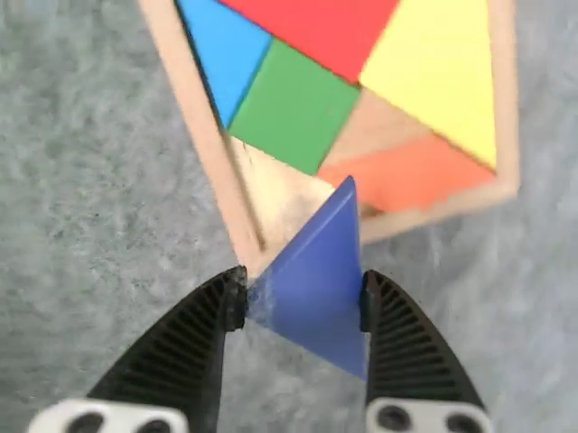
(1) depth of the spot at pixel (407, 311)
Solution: ~11.1 centimetres.
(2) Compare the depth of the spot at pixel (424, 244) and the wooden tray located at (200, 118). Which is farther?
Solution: The spot at pixel (424, 244).
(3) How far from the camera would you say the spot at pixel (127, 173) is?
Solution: ~15.3 centimetres.
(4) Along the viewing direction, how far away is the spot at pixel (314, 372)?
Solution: ~20.5 centimetres.
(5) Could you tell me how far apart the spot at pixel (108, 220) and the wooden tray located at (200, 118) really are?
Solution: ~5.5 centimetres.
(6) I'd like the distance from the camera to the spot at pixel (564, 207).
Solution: ~18.9 centimetres.
